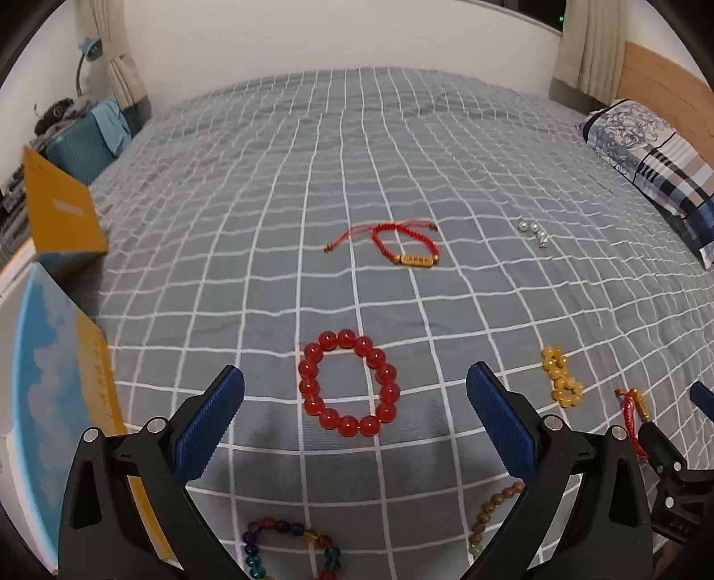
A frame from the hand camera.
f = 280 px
The distance from the camera to point (301, 359) is 192 mm.
The distance from the camera to point (221, 139) is 533 mm.
The distance from the camera to point (317, 276) is 238 mm.
The distance from the camera to point (424, 370) is 183 mm.
The distance from the camera to point (313, 508) is 132 mm.
